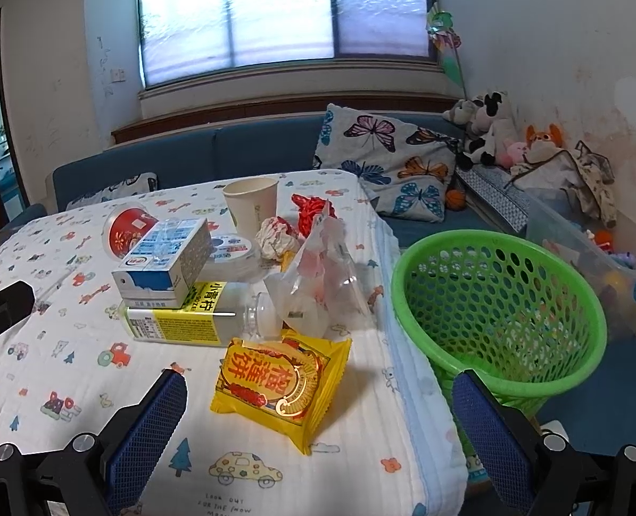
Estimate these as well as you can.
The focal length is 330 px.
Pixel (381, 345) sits one foot from the camera.
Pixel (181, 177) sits five feet from the camera.
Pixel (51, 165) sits five feet from the camera.
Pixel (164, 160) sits five feet from the camera.
